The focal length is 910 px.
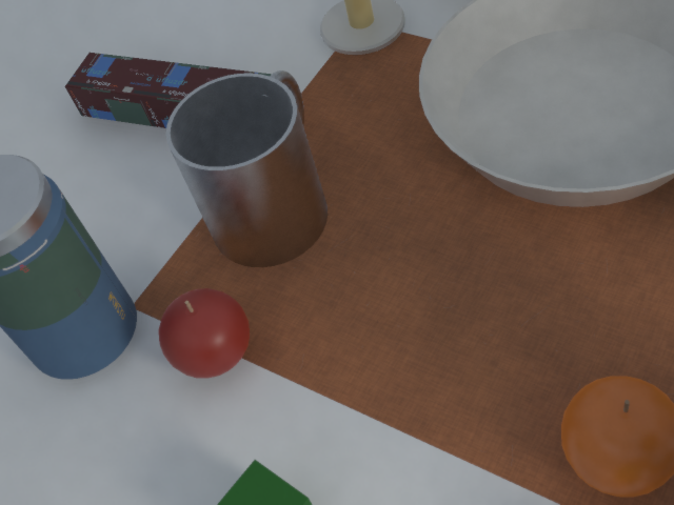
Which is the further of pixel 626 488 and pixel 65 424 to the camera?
pixel 65 424

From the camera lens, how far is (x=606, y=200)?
2.067 ft

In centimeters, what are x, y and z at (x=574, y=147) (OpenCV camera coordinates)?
(17.9, -7.9, 67.8)

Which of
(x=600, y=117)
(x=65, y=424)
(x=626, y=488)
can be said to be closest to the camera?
(x=626, y=488)

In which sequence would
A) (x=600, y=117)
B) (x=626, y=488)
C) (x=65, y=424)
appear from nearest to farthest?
(x=626, y=488), (x=65, y=424), (x=600, y=117)

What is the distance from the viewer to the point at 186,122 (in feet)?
2.101

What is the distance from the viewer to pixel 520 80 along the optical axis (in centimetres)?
73.1

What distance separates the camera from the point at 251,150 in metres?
0.696

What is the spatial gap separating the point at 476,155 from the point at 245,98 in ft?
0.592

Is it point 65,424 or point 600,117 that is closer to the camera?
point 65,424

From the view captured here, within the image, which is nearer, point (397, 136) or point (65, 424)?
point (65, 424)

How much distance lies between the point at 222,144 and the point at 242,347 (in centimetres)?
16.7

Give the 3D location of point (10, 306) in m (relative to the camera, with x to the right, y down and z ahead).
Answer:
(-0.201, 0.033, 0.561)

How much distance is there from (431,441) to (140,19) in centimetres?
52.9

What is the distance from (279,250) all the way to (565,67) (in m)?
0.281

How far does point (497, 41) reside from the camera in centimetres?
75.3

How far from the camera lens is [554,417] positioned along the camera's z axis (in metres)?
0.557

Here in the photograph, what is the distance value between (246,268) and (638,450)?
1.027 ft

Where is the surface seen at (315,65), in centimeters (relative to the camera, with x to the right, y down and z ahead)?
(-1.9, -16.4, 79.3)

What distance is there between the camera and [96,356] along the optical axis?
622 millimetres

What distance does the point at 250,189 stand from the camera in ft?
1.974

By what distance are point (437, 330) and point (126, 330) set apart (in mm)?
217

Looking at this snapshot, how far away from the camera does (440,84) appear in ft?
2.337
